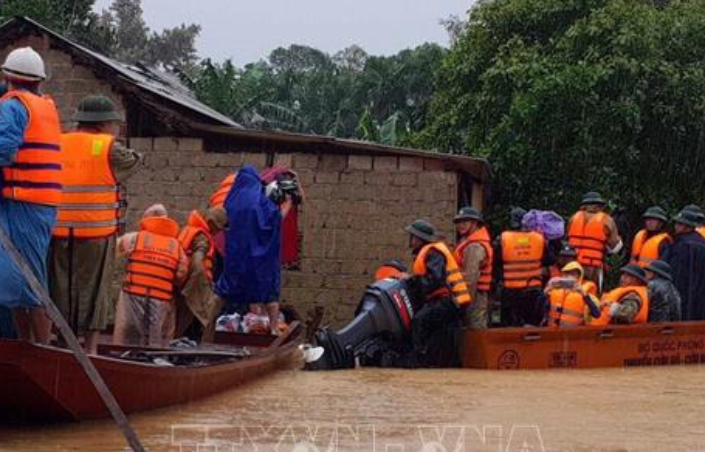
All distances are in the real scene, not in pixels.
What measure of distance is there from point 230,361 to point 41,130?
2324mm

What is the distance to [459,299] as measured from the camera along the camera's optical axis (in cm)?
961

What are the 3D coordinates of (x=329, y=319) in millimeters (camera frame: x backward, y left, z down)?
(-13493, 276, 1114)

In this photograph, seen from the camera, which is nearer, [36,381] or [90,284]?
[36,381]

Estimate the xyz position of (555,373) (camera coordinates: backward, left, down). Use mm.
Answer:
(-9364, -1679, 1224)

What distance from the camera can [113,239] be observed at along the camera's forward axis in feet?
21.3

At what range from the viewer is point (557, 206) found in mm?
16989

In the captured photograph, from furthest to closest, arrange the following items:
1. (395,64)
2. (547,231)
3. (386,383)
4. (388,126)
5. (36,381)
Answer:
(395,64)
(388,126)
(547,231)
(386,383)
(36,381)

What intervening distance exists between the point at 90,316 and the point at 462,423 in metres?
2.19

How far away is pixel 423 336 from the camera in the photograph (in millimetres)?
9864

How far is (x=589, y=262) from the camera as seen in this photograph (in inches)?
465

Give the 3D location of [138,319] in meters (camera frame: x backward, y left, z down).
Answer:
(-8.49, 1.60, 0.70)

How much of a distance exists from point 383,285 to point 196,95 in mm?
12513

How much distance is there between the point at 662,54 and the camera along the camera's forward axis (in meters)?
16.4

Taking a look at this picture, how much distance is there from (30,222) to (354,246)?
7934mm

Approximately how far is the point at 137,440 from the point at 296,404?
2.04 meters

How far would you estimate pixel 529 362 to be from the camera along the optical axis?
9687mm

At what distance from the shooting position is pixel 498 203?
57.1 feet

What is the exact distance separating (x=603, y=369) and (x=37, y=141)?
5682 mm

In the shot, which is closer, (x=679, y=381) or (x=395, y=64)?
(x=679, y=381)

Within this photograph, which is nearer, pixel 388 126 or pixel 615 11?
pixel 615 11

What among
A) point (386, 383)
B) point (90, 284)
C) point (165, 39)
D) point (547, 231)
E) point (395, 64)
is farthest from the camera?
point (165, 39)

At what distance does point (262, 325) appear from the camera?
10010 millimetres
